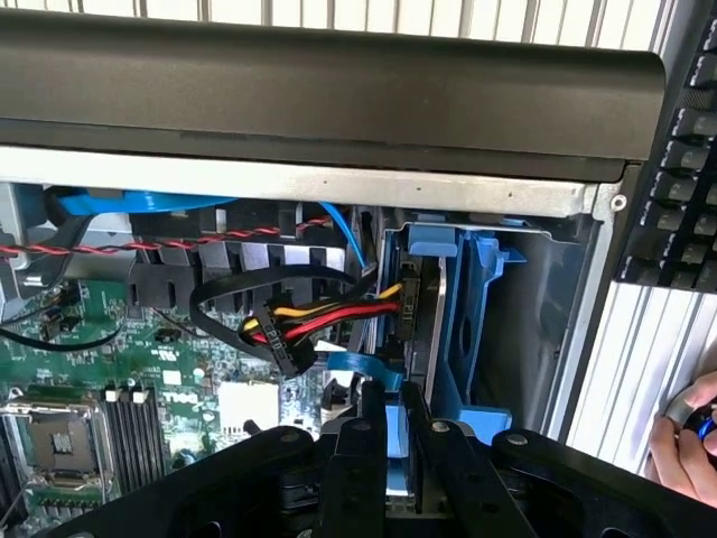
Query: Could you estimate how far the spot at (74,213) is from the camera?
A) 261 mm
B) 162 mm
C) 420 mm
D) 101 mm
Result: B
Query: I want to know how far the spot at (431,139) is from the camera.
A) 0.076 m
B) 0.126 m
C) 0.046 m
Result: B
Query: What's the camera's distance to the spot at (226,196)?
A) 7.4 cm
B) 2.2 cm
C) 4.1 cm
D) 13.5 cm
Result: D
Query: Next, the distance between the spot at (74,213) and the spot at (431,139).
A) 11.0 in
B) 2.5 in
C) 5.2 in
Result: C
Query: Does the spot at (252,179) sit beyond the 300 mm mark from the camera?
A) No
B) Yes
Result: A
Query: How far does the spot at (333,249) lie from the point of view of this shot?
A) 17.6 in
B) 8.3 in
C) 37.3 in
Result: B
